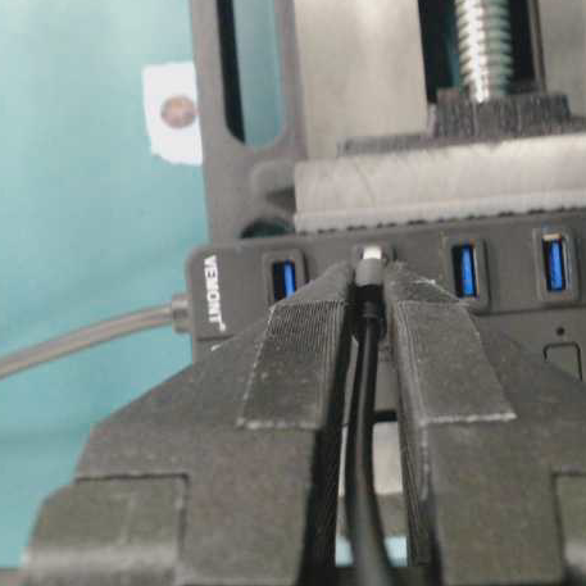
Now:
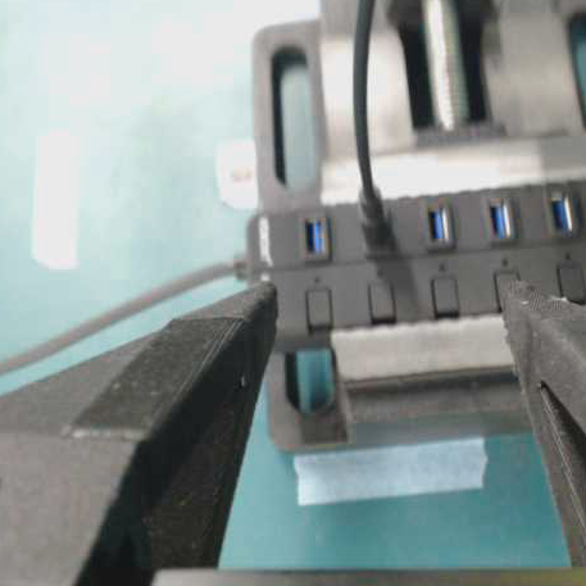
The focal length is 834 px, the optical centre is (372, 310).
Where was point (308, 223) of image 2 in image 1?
[276, 265]
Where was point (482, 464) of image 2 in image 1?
hidden
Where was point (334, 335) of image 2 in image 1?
hidden
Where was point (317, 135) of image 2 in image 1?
[284, 64]
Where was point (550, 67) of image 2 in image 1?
out of view
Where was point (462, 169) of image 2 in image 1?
[502, 177]
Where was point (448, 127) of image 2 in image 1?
[480, 92]
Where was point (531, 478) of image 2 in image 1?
hidden
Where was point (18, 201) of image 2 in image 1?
out of view
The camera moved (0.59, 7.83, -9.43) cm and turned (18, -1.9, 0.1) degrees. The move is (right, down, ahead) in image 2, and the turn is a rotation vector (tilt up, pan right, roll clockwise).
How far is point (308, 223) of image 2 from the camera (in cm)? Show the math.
Same point in image 1: (276, 265)
Lens distortion: small
Corrected for the turn = (276, 265) rotated by (-18, 1.9, -0.1) degrees = (302, 532)
Disparity in y = 532 - 223 = 309 px
Pixels from centre = 532 - 310 = 222 px
Depth = (focal length * move down - pixels from centre * move ahead) / disparity = (834 * 7.83 - 222 * (-9.43)) / 309 = (6530.22 - (-2093.46)) / 309 = 8623.68 / 309 = 27.9 cm
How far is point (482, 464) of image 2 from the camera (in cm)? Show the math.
Same point in image 1: hidden, so can't triangulate
Depth by eye ~ 30.5 cm
